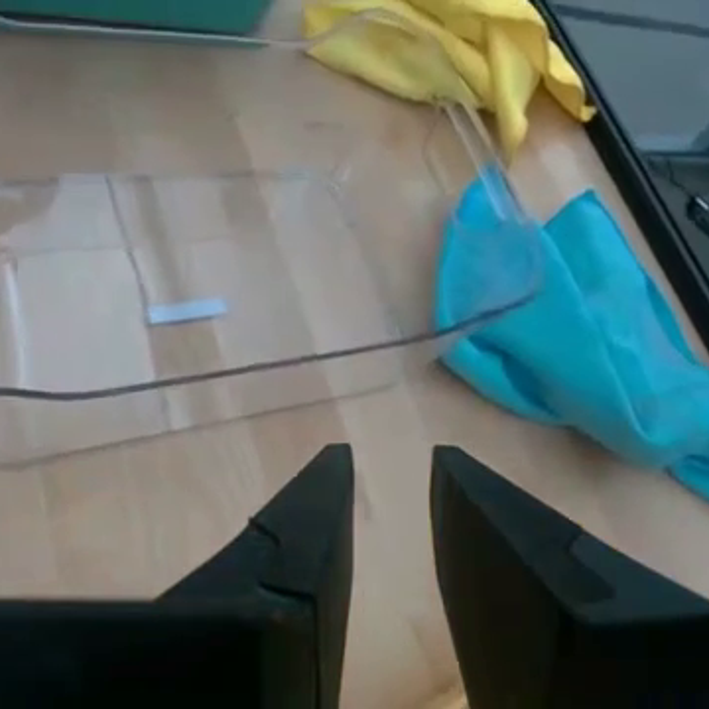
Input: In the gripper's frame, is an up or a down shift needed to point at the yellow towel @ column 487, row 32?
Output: up
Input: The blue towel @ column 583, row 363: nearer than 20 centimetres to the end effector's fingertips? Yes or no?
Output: no
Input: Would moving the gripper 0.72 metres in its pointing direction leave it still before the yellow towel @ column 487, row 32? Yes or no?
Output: no
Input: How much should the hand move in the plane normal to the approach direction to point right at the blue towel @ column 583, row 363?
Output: 12.0 centimetres right, 6.4 centimetres down
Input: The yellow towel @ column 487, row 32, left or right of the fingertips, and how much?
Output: 9.1 centimetres right
